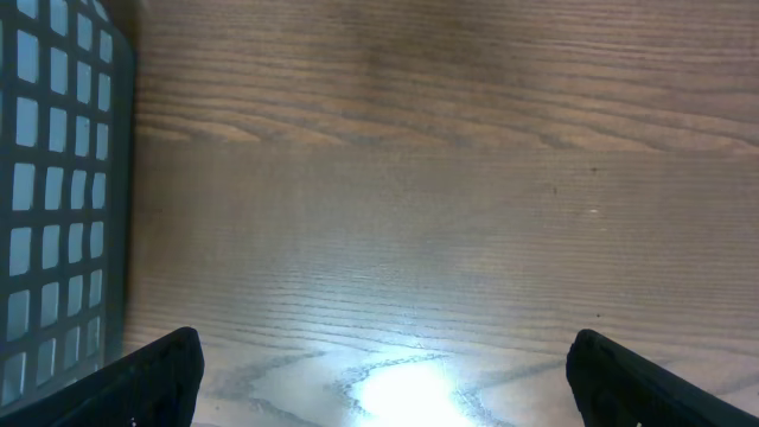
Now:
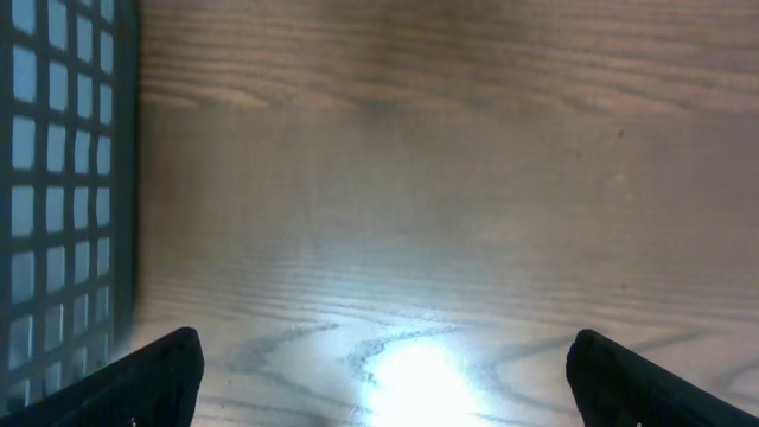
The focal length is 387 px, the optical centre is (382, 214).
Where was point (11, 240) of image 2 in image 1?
[8, 280]
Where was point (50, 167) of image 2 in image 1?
[47, 207]
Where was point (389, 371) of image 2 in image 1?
[374, 397]
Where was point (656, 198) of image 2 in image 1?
[627, 231]
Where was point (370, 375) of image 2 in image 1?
[356, 401]
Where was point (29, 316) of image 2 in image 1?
[22, 352]
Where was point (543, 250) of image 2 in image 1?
[522, 280]
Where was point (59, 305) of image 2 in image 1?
[52, 339]
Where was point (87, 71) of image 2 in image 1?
[85, 113]
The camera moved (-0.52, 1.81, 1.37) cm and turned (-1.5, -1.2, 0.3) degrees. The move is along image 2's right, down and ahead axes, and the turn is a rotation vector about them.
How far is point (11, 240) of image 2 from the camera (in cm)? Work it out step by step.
In image 1: (8, 280)
Lens distortion: small
Without the rotation = (8, 280) rotated by (1.5, 1.2, -0.3) degrees = (25, 270)
Shift in y = 270 - 240 = 30 px
Pixels from centre = 270 - 214 = 56 px
Depth = (focal length * move down - pixels from centre * move ahead) / shift = (387 * 1.81 - 56 * 1.37) / 30 = (700.47 - 76.72) / 30 = 623.75 / 30 = 20.8 cm
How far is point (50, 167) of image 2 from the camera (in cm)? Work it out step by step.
In image 1: (47, 207)
Lens distortion: small
Without the rotation = (47, 207) rotated by (1.5, 1.2, -0.3) degrees = (61, 199)
Shift in y = 199 - 167 = 32 px
Pixels from centre = 199 - 214 = -15 px
Depth = (focal length * move down - pixels from centre * move ahead) / shift = (387 * 1.81 - (-15) * 1.37) / 32 = (700.47 - (-20.55)) / 32 = 721.02 / 32 = 22.5 cm
